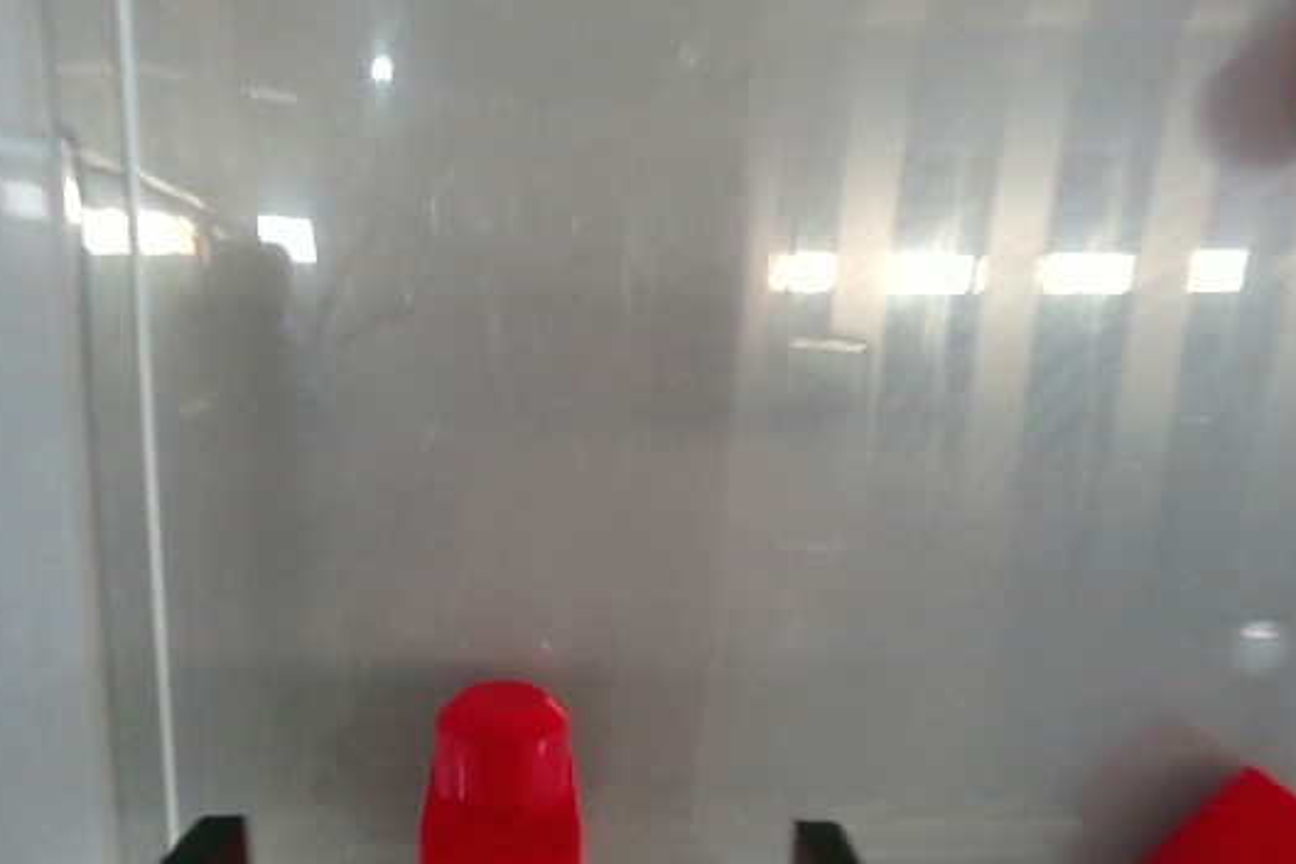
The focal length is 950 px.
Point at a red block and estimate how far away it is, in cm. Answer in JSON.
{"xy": [501, 840], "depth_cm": 17.8}
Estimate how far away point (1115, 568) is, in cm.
21.1
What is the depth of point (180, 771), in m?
0.21
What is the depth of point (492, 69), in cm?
18.0
